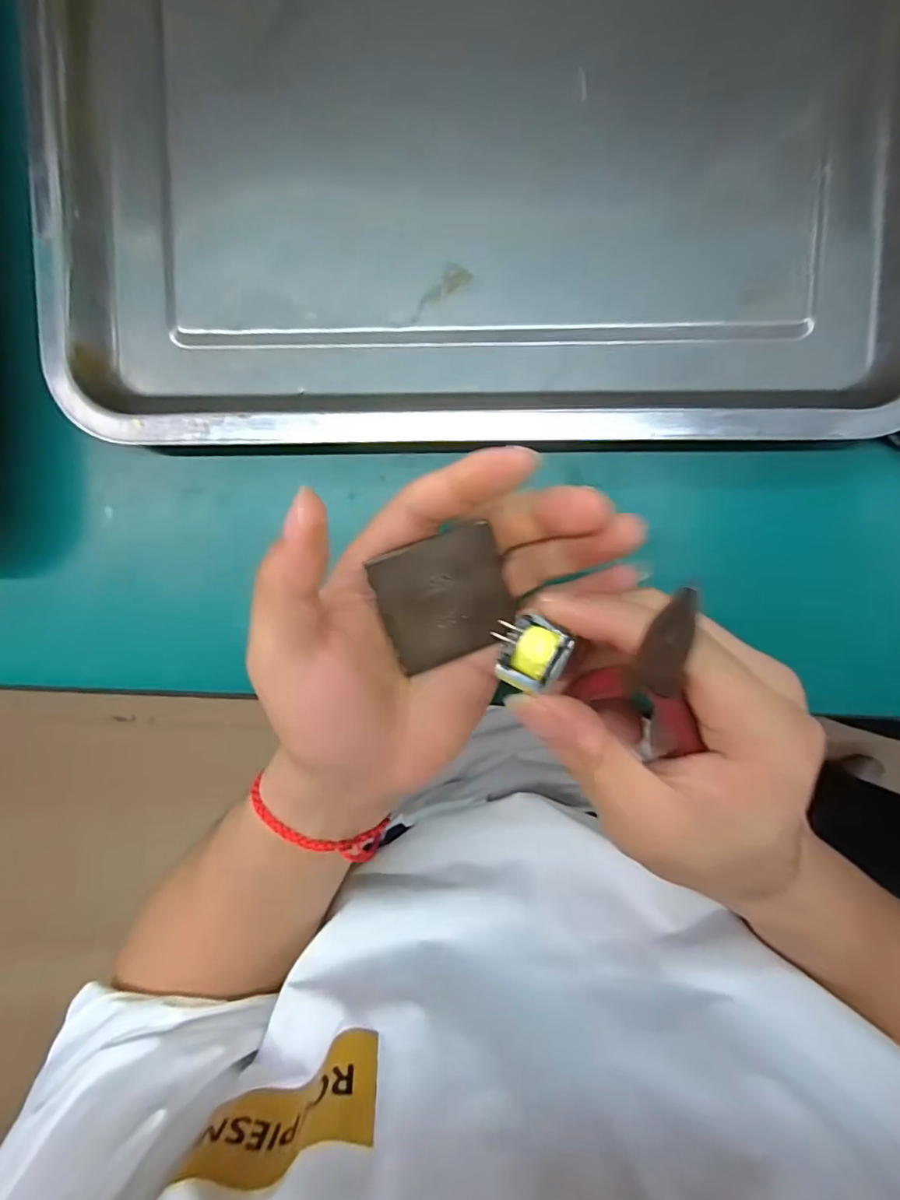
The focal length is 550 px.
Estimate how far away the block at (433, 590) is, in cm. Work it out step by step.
Endpoints: (377, 609), (503, 560)
True span ≈ 5.2 cm
Span in the image = √((503 − 377)² + (609 − 560)²) = 135 px
Distance = focal length × true span / span in the image = 550 × 5.2 / 135 = 21.2 cm
